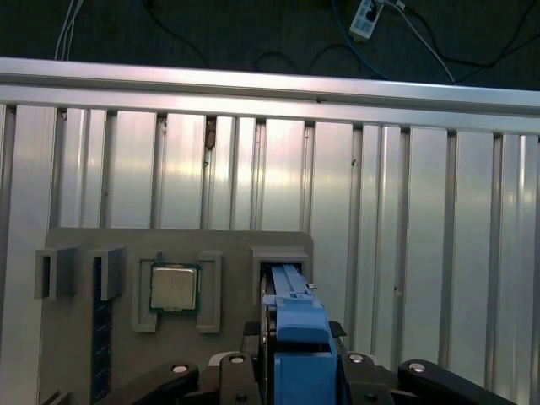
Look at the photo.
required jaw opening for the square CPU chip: 1.3 in
